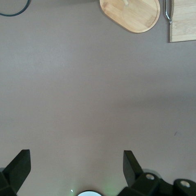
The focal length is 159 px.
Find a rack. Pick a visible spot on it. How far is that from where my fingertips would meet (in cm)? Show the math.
Where the fingertips would meet: pixel (76, 159), depth ~ 16.4 cm
Rack: pixel (134, 16), depth ~ 54.9 cm
Forward = object depth - fingertip depth = 54.9 - 16.4 = 38.5 cm
Right of the fingertips ~ 17.8 cm
Down from the fingertips ~ -35.3 cm
Straight-line distance = sqrt(forward**2 + right**2 + down**2) = sqrt(38.5**2 + 17.8**2 + (-35.3)**2) = 55.2 cm
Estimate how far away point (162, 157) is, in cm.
66.7
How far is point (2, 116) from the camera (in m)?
0.660
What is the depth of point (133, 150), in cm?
66.7
